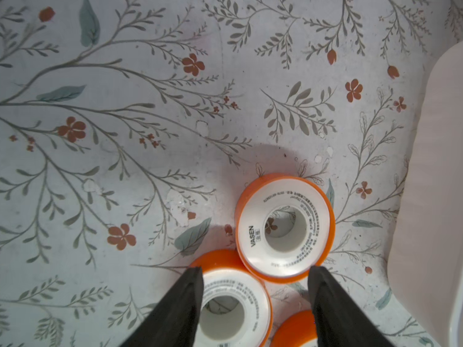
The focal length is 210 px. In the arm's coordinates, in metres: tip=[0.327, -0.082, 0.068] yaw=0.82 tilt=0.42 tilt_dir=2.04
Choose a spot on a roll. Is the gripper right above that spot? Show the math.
Roll: at (284, 216)
Going straight down, the gripper lands at: (251, 237)
Error right in the image ≈ 0.029 m
Error up in the image ≈ 0.004 m
Image right, in the arm's axes = (cos(yaw), sin(yaw)) = (cos(0.82), sin(0.82)) = (0.682, 0.731)
Image up, in the arm's axes = (-sin(yaw), cos(yaw)) = (-0.731, 0.682)
Move = error right × image right + error up × image up = 0.029 × (0.682, 0.731) + 0.004 × (-0.731, 0.682) = (0.017, 0.024) m
Target = tip + move = (0.327, -0.082) + (0.017, 0.024) = (0.344, -0.058) m
Length of the move = √(0.017² + 0.024²) = 0.029 m
Lined up (within 0.02 m)? 0.029 ≥ 0.02, so no
